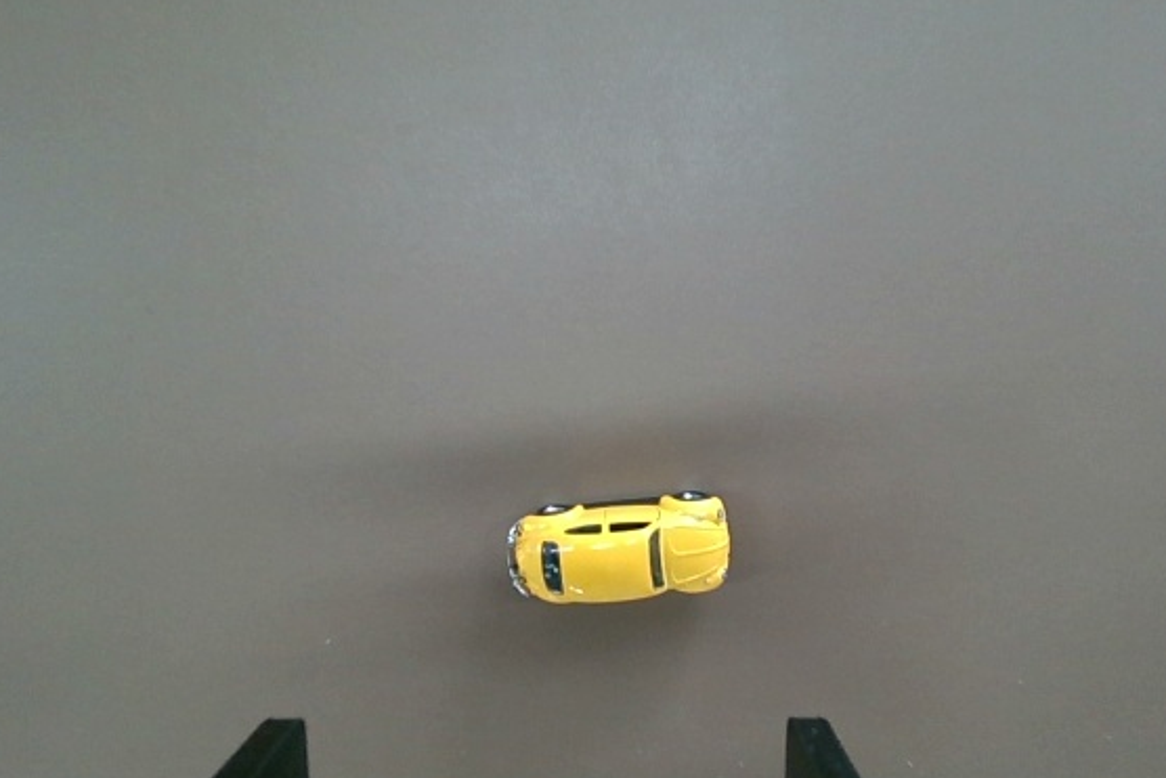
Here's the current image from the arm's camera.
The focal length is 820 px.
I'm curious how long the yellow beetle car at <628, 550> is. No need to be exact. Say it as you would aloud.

One hundred eleven millimetres

